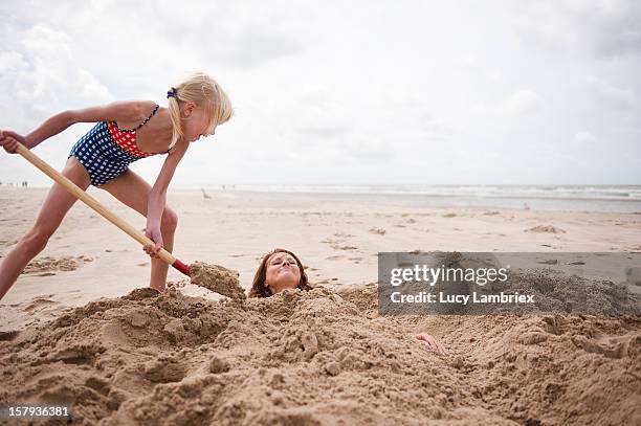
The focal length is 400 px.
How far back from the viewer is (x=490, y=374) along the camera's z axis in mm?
1933

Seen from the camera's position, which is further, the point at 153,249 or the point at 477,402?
the point at 153,249

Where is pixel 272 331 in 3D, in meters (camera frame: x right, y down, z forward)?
(-0.24, 0.61, 2.06)

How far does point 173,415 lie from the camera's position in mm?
1340

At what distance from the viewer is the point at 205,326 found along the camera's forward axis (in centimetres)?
205

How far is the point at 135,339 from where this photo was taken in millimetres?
1929

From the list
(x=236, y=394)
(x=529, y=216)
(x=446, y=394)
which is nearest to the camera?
(x=236, y=394)

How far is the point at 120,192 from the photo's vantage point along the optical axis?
2.81 metres

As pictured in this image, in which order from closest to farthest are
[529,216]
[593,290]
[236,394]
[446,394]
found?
[236,394]
[446,394]
[593,290]
[529,216]

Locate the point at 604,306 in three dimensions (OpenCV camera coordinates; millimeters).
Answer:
(1805, 592, 2547)

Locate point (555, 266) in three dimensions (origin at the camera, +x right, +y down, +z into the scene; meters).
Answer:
(2.52, 0.57, 4.30)

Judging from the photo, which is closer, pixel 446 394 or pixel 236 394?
pixel 236 394

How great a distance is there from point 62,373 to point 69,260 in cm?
333

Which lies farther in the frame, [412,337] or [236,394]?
[412,337]

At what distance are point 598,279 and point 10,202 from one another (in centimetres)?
1291

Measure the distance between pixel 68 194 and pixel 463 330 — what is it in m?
2.64

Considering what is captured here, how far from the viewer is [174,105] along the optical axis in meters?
2.45

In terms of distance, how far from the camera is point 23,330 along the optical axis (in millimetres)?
2322

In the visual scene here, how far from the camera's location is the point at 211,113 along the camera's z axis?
2.51 meters

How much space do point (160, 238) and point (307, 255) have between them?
2.75 m

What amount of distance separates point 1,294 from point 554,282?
3.49 metres

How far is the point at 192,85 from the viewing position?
8.08ft

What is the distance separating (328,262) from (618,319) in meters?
2.92
